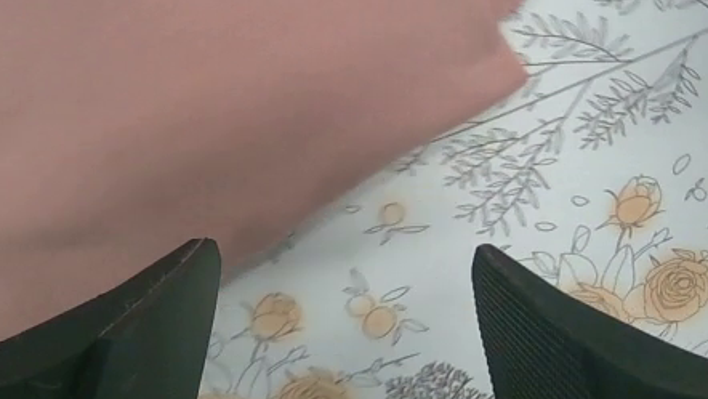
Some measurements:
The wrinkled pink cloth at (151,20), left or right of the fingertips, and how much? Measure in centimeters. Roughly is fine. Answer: Left 6 centimeters.
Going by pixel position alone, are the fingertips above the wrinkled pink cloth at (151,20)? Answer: No.
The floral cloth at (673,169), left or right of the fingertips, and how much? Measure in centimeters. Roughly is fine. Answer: Right 12 centimeters.
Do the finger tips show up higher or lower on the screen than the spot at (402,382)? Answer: Higher.
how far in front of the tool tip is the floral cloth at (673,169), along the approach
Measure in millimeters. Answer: 69 millimeters.
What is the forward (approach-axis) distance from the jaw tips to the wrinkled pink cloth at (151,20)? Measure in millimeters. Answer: 72 millimeters.
